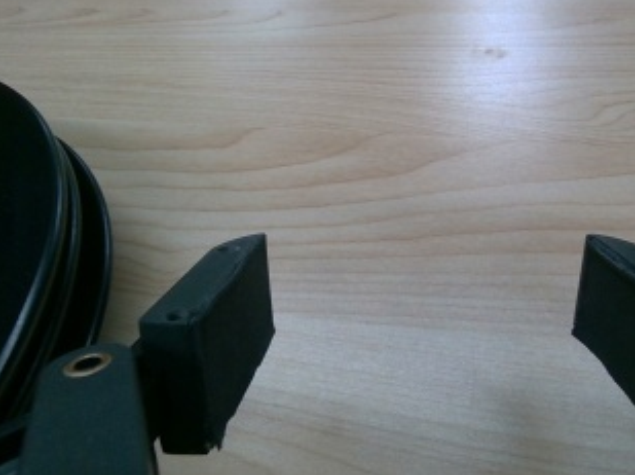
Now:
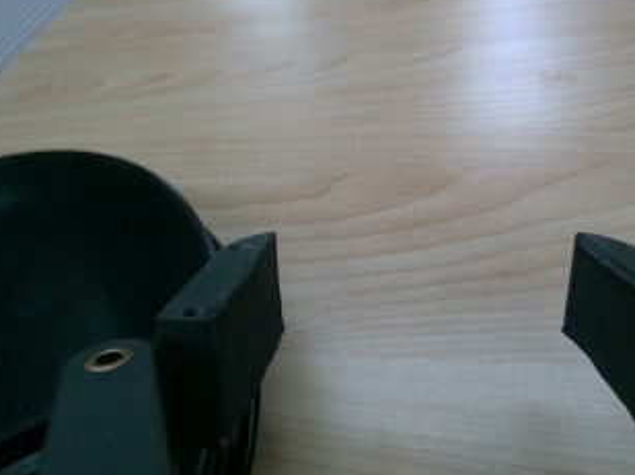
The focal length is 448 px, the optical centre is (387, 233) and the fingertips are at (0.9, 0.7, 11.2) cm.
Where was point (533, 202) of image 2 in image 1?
[436, 171]
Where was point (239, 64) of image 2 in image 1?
[172, 7]
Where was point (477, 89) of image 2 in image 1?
[406, 56]
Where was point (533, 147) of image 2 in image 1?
[448, 117]
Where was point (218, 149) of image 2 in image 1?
[132, 90]
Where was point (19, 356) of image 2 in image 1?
out of view
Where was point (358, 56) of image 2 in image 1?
[295, 11]
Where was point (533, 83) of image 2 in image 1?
[462, 55]
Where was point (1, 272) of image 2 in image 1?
out of view
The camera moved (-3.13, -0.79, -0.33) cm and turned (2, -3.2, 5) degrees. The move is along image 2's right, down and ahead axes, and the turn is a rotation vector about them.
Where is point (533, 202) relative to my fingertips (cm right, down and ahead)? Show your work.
In image 1: (436, 171)
Lens distortion: small
With the camera's turn undone = (436, 171) rotated by (-2, 3.2, -5) degrees = (456, 181)
Shift in x = 456 - 533 = -77 px
Pixels from centre = 456 - 387 = 69 px
Depth = (focal length × move right - pixels from centre × move ahead) / shift = (448 × (-3.13) - 69 × (-0.33)) / (-77) = (-1402.24 - (-22.77)) / (-77) = -1379.47 / (-77) = 17.9 cm
Right of the camera = (x - centre x) × depth / focal length = (533 - 387) × 17.9 / 448 = 5.8 cm
Down from the camera = (y - centre y) × depth / focal length = (202 - 233) × 17.9 / 448 = -1.2 cm
From the fingertips = (right, down, depth) - fingertips = (5.8, -1.2, 17.9) - (0.9, 0.7, 11.2) = (4.9, -1.9, 6.7) cm
If I closed now, would that point be between the fingertips? no
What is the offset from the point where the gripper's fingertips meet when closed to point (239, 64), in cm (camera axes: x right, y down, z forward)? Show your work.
In image 1: (172, 7)
Lens distortion: small
With the camera's turn undone = (172, 7) rotated by (-2, 3.2, -5) degrees = (188, 49)
Shift in x = 188 - 239 = -51 px
Pixels from centre = 188 - 387 = -199 px
Depth = (focal length × move right - pixels from centre × move ahead) / shift = (448 × (-3.13) - (-199) × (-0.33)) / (-51) = (-1402.24 - 65.67) / (-51) = -1467.91 / (-51) = 28.8 cm
Right of the camera = (x - centre x) × depth / focal length = (239 - 387) × 28.8 / 448 = -9.5 cm
Down from the camera = (y - centre y) × depth / focal length = (64 - 233) × 28.8 / 448 = -10.9 cm
From the fingertips = (right, down, depth) - fingertips = (-9.5, -10.9, 28.8) - (0.9, 0.7, 11.2) = (-10.4, -11.6, 17.6) cm
If I closed now, would that point be between the fingertips? no
